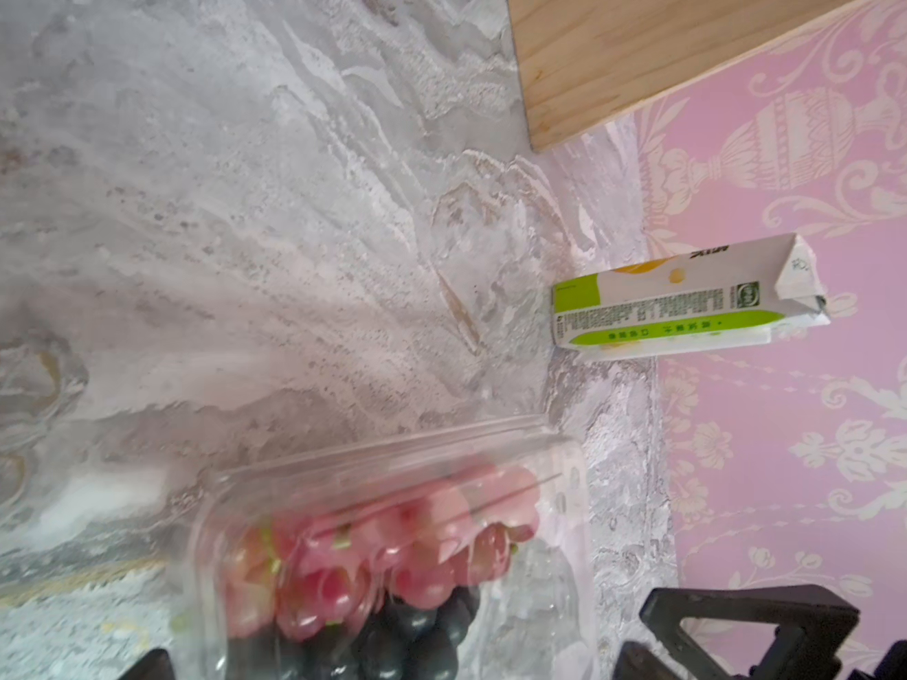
1. left or right for the small white-green carton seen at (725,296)
Use a full sentence.
Aligning the TCP with the small white-green carton requires a shift to the right.
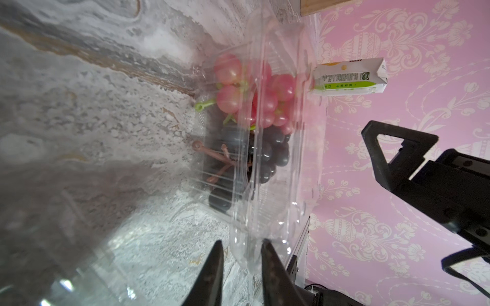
2. left or right for the small white-green carton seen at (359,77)
Use a full sentence.
Aligning the TCP with the small white-green carton requires a shift to the right.
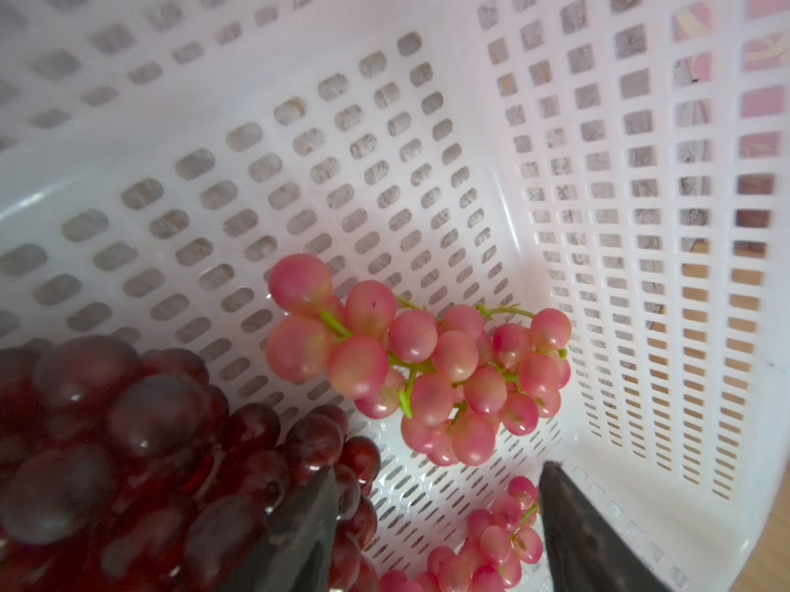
3. left or right for the white basket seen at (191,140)
Use a full sentence.
Aligning the TCP with the white basket requires a shift to the left.
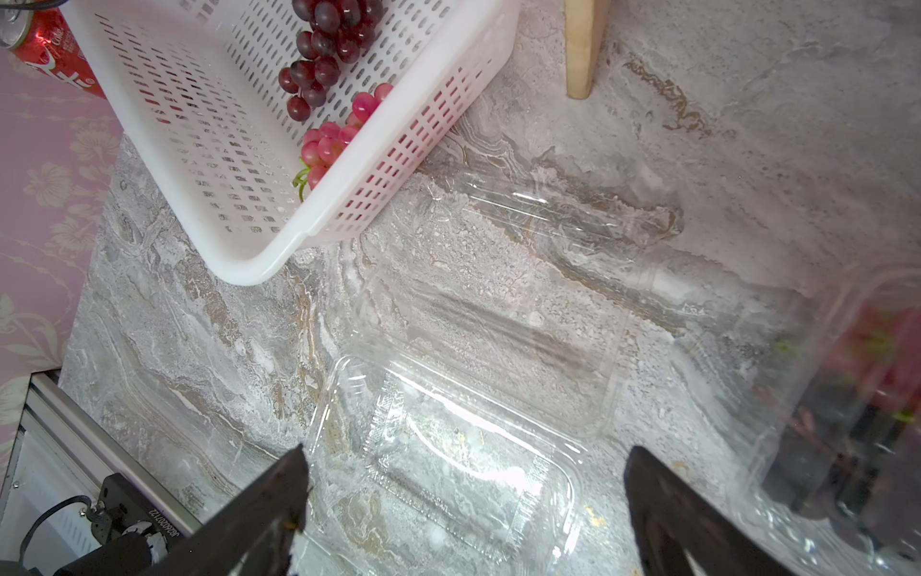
4. left or right for the container seen at (187,61)
Use a full sentence.
Aligning the TCP with the container seen at (187,61) requires a shift to the left.
